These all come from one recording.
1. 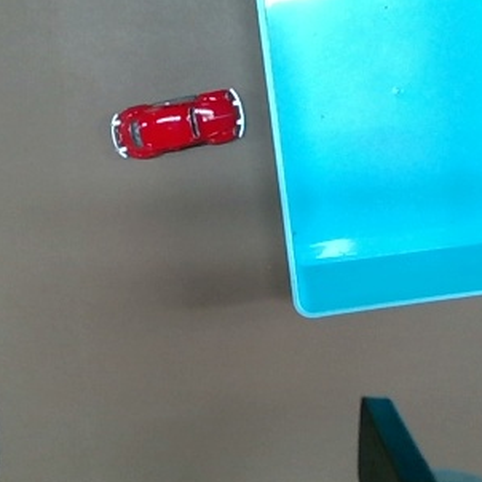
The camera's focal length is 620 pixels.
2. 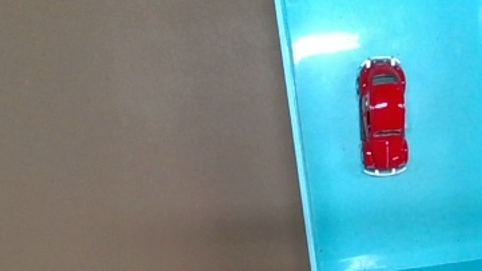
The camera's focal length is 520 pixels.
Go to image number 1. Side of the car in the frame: left.
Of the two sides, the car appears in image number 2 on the right.
